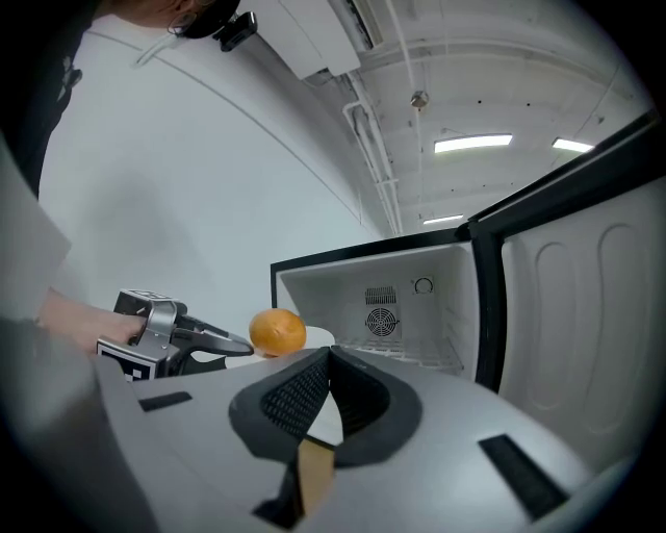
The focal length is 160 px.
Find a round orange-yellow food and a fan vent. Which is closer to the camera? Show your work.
Round orange-yellow food: at (276, 330), depth ≈ 19.6 cm
Fan vent: at (382, 323), depth ≈ 40.1 cm
Depths: 19.6 < 40.1
Closer: round orange-yellow food
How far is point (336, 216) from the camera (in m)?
1.495
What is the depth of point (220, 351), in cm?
15.0
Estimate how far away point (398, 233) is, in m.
4.294
